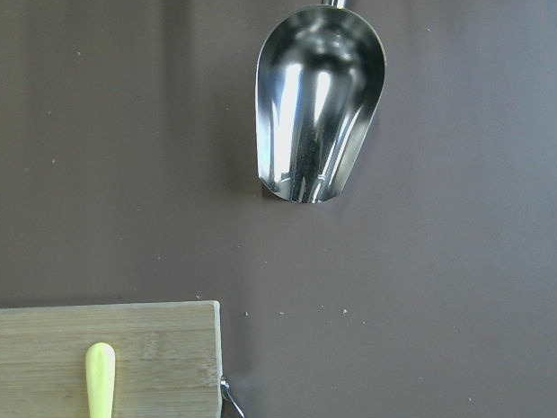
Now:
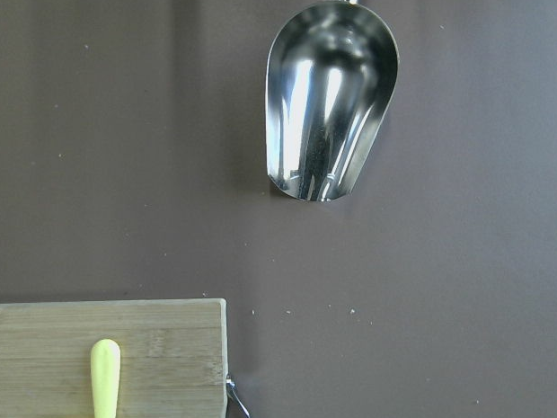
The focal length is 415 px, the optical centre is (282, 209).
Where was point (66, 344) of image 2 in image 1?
[61, 348]
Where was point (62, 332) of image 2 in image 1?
[57, 336]
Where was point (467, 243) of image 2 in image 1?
[457, 242]
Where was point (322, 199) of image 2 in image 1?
[313, 200]
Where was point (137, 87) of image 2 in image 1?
[129, 93]
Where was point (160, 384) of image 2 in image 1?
[155, 386]
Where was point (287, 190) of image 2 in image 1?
[278, 192]
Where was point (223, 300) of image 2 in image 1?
[216, 302]
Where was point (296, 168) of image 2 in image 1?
[287, 171]
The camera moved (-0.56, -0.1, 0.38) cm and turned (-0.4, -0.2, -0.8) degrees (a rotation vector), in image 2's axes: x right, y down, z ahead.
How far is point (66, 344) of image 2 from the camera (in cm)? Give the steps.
Match in image 1: (61, 348)
Lens distortion: small
With the camera's turn undone = (61, 348) rotated by (0.4, 0.2, 0.8) degrees = (61, 341)
Disparity in x = 61 - 66 = -5 px, too small to triangulate
Depth by eye ≈ 33.0 cm
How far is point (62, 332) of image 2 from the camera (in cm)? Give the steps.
Match in image 1: (57, 336)
Lens distortion: small
With the camera's turn undone = (57, 336) rotated by (0.4, 0.2, 0.8) degrees = (58, 329)
Disparity in x = 58 - 62 = -4 px, too small to triangulate
Depth by eye ≈ 33.1 cm
